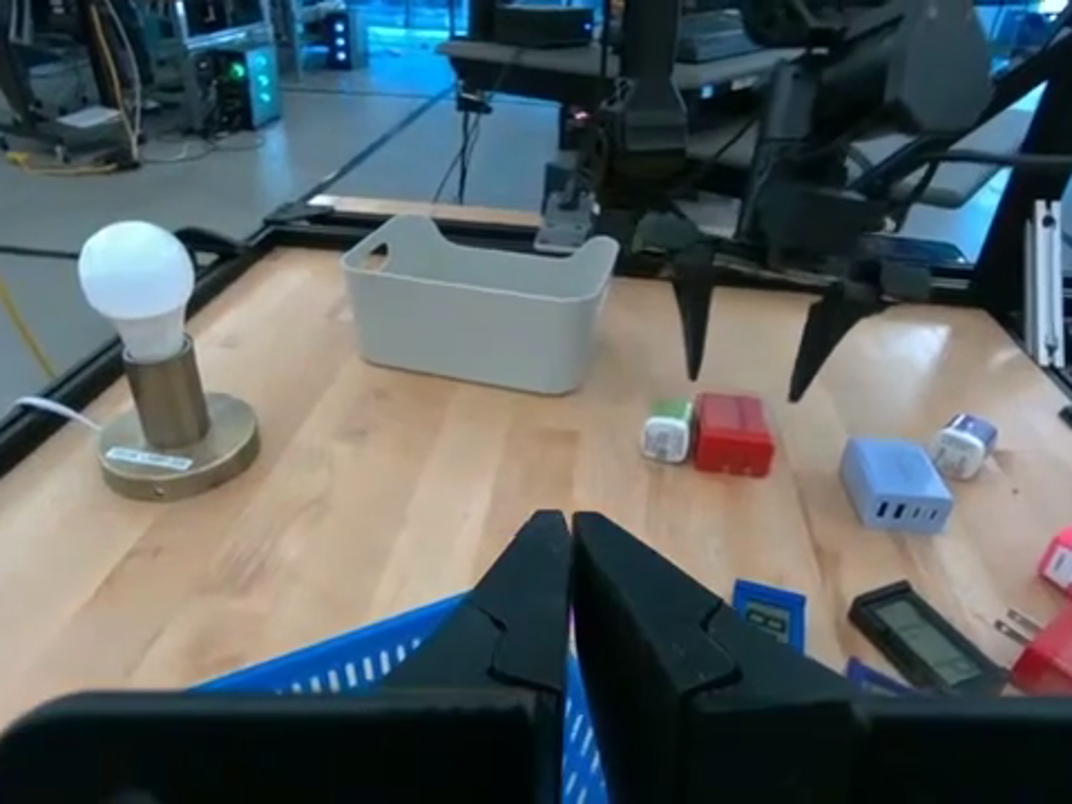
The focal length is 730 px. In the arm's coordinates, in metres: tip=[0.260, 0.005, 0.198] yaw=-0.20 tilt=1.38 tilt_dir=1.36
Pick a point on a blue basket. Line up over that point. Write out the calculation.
Blue basket: at (345, 662)
Spot straight below the gripper: below the picture
Offset right in the picture ≈ -0.065 m
Offset up in the picture ≈ 0.108 m
Picture right, in the arm's axes = (cos(yaw), sin(yaw)) = (cos(-0.20), sin(-0.20)) = (0.980, -0.199)
Picture up, in the arm's axes = (-sin(yaw), cos(yaw)) = (0.199, 0.980)
Move = offset right × picture right + offset up × picture up = -0.065 × (0.980, -0.199) + 0.108 × (0.199, 0.980) = (-0.042, 0.119) m
Target = tip + move = (0.260, 0.005) + (-0.042, 0.119) = (0.218, 0.124) m
Distance to move = √((-0.042)² + 0.119²) = 0.126 m
Already lined up (within 0.02 m)? 0.126 ≥ 0.02, so no
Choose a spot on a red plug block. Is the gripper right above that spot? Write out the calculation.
Red plug block: at (731, 427)
Spot straight below the gripper: below the picture
Offset right in the picture ≈ 0.146 m
Offset up in the picture ≈ 0.307 m
Picture right, in the arm's axes = (cos(yaw), sin(yaw)) = (cos(-0.20), sin(-0.20)) = (0.980, -0.199)
Picture up, in the arm's axes = (-sin(yaw), cos(yaw)) = (0.199, 0.980)
Move = offset right × picture right + offset up × picture up = 0.146 × (0.980, -0.199) + 0.307 × (0.199, 0.980) = (0.204, 0.272) m
Target = tip + move = (0.260, 0.005) + (0.204, 0.272) = (0.464, 0.277) m
Distance to move = √(0.204² + 0.272²) = 0.340 m
Lined up (within 0.02 m)? 0.340 ≥ 0.02, so no
